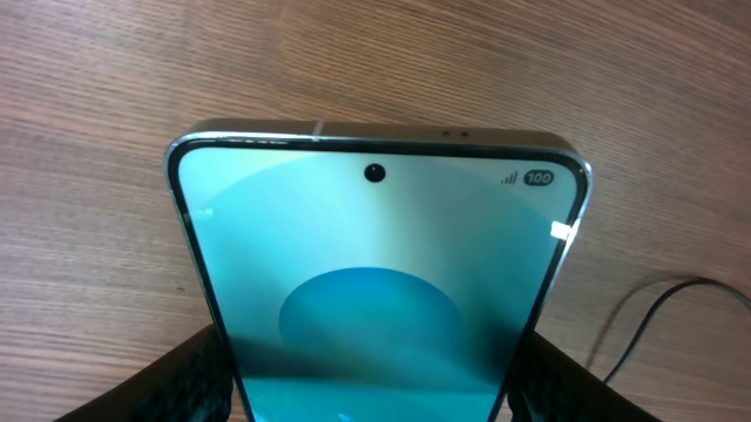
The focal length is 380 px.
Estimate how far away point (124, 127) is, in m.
0.188
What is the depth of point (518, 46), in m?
0.203
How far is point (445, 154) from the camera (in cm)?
6.4
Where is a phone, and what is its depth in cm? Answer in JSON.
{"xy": [379, 233], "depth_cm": 7.2}
